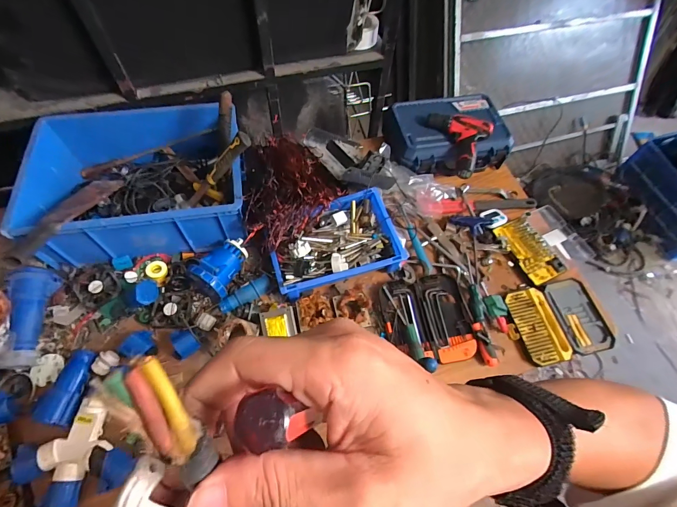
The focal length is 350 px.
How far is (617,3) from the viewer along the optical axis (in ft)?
5.899

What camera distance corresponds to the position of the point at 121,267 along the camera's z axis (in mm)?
845

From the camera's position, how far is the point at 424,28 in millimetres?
1699

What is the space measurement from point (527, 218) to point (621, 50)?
170.8 cm

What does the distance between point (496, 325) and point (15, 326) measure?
1.070 m

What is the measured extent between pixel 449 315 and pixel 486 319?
0.108 meters

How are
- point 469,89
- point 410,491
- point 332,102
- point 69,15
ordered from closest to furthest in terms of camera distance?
point 410,491, point 69,15, point 332,102, point 469,89

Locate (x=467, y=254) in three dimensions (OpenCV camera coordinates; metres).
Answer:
(0.350, 0.002, 0.941)

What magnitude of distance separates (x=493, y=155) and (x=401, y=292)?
20.99 inches

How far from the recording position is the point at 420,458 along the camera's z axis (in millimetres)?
118

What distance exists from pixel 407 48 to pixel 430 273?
59.57 inches

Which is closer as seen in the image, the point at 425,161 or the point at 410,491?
the point at 410,491

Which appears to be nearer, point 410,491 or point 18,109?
point 410,491

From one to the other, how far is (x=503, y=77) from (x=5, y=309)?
2.172 metres

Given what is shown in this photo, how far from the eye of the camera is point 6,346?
2.269ft

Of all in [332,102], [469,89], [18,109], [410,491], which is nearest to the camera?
[410,491]

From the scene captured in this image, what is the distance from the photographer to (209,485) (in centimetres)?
11.1

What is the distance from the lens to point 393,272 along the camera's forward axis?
2.983 feet

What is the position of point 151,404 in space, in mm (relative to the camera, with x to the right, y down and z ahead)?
(-51, 41, 95)

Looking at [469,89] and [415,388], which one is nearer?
[415,388]

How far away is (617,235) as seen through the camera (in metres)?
2.010

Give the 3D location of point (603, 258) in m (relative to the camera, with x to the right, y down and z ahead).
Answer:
(1.537, 0.030, 2.009)

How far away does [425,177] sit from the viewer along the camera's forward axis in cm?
101.9
